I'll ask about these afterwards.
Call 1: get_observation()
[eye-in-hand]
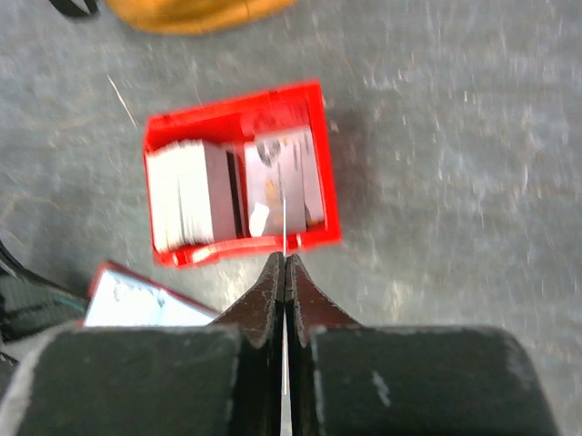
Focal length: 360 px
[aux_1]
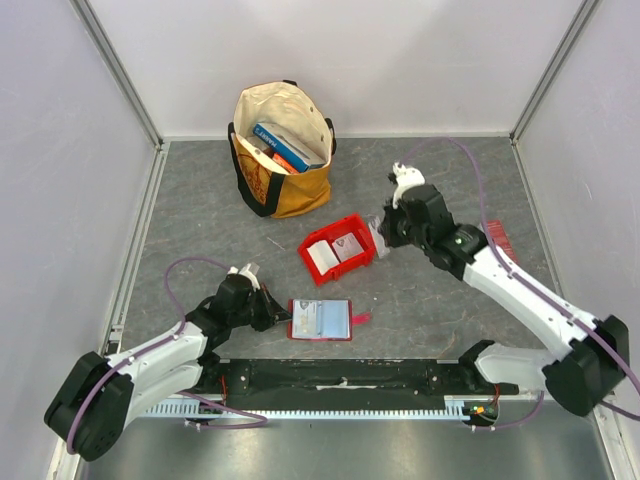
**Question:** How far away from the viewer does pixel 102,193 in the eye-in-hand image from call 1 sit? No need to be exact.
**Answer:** 385 millimetres

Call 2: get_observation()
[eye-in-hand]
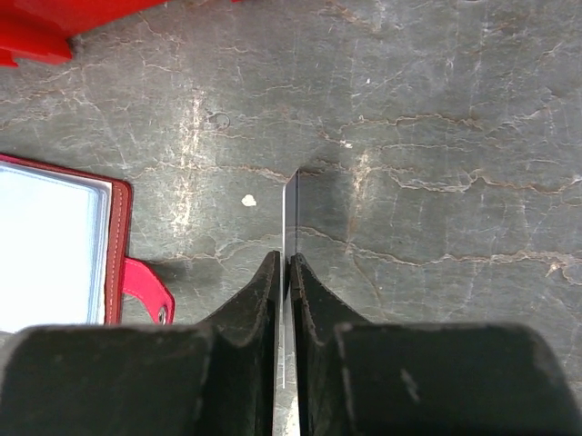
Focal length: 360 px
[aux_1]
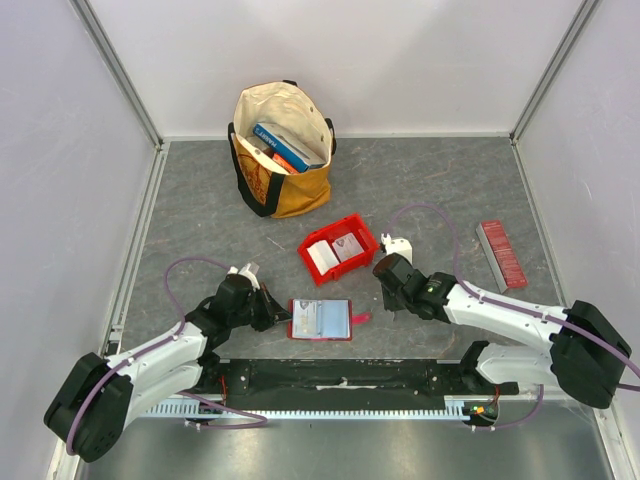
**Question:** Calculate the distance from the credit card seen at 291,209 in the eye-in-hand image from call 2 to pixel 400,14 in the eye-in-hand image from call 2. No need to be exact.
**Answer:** 100 millimetres

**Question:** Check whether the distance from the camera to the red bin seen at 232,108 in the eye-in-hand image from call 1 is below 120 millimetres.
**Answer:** no

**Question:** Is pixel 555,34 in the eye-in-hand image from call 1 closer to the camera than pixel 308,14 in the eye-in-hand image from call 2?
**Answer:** no

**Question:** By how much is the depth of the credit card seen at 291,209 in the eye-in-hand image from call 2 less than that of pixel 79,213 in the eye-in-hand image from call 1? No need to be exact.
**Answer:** 209 millimetres

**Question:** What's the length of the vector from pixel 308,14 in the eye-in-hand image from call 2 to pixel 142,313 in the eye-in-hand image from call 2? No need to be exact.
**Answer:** 179 millimetres

